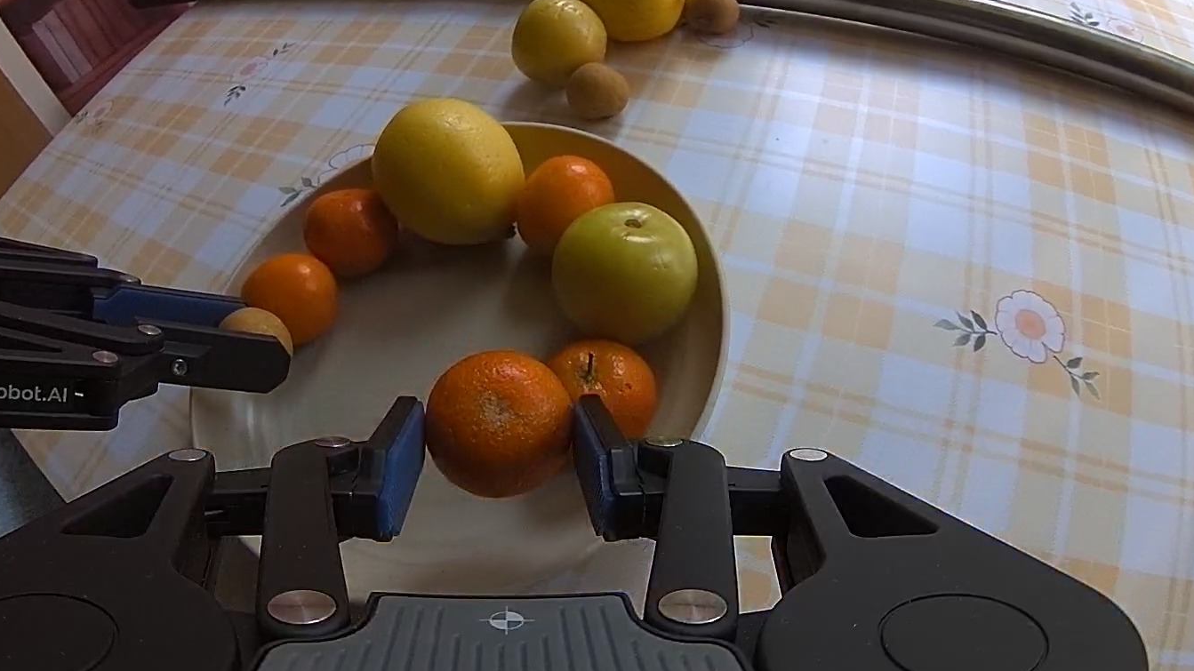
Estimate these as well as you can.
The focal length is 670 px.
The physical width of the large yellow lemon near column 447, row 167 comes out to 2.3 inches.
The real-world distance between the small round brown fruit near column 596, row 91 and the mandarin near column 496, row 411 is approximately 7.8 inches.
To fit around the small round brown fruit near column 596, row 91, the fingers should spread 1.1 inches.
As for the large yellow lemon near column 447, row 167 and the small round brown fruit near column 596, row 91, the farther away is the small round brown fruit.
